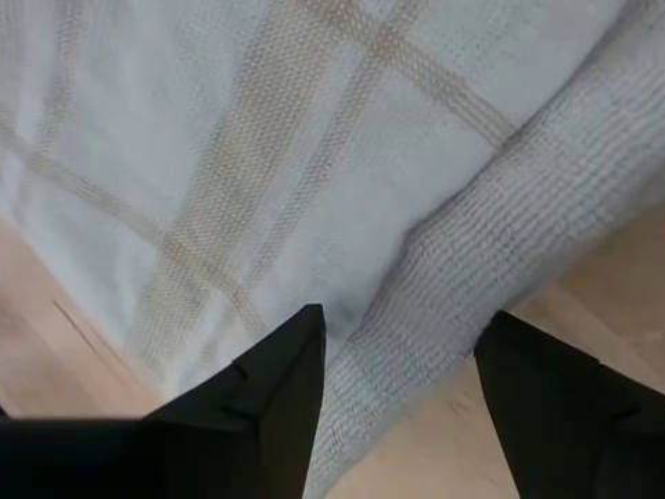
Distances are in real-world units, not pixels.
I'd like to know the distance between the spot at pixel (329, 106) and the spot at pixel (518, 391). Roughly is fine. Approx. 9 centimeters.
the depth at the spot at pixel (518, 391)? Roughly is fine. Approx. 8 centimeters.
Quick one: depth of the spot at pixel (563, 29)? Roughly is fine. Approx. 9 centimeters.
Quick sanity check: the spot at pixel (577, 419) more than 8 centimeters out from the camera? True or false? False.
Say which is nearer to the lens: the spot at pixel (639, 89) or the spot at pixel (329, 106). The spot at pixel (639, 89).
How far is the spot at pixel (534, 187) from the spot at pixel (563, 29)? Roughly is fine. Approx. 3 centimeters.
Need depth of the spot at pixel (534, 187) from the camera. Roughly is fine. Approx. 9 centimeters.
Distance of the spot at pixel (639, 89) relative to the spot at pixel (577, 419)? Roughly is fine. Approx. 6 centimeters.
